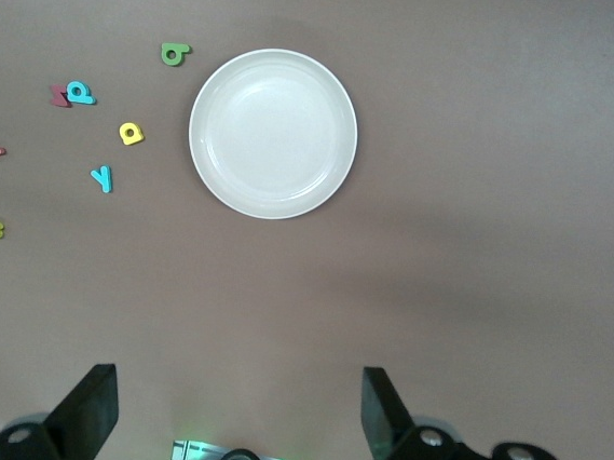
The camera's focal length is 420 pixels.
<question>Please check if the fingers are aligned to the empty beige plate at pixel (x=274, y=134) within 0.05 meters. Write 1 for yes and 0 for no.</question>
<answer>0</answer>
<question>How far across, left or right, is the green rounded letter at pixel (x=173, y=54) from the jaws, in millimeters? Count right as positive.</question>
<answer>-102</answer>
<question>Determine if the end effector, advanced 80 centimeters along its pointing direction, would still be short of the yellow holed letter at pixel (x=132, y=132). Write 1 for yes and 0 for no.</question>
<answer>0</answer>
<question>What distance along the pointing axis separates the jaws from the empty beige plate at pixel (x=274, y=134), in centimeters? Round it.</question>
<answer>36</answer>
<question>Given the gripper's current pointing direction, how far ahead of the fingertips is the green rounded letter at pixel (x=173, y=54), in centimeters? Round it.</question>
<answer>36</answer>
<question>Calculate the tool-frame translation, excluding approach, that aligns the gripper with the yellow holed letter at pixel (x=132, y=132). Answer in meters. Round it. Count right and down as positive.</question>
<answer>-0.16, -0.13</answer>
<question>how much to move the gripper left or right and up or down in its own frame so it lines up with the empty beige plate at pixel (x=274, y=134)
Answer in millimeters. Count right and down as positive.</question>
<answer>18, -128</answer>
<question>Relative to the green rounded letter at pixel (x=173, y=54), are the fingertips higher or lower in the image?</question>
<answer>lower</answer>
